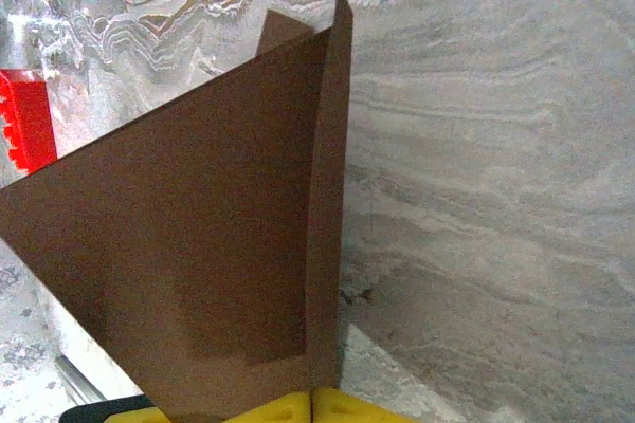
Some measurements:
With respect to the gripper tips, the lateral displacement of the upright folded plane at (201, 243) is 0.024 metres to the left.
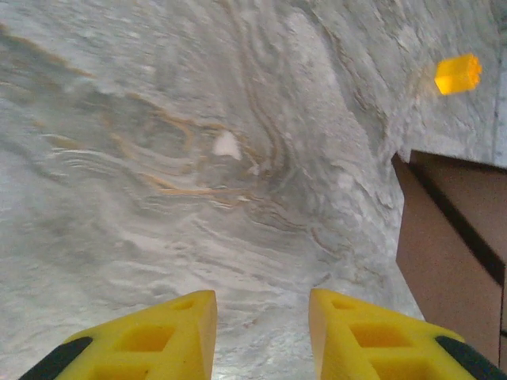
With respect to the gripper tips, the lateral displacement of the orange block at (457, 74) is 0.249 metres to the right.
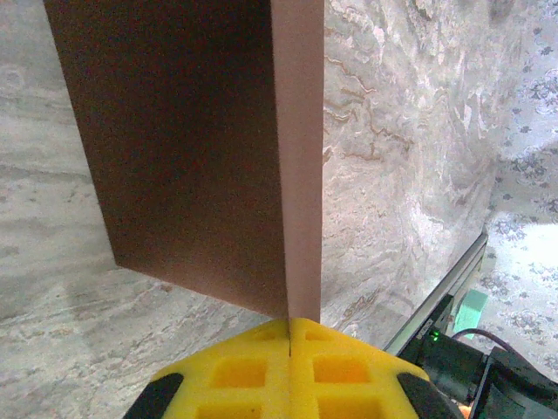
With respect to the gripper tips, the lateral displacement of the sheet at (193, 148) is 0.019 metres to the left.
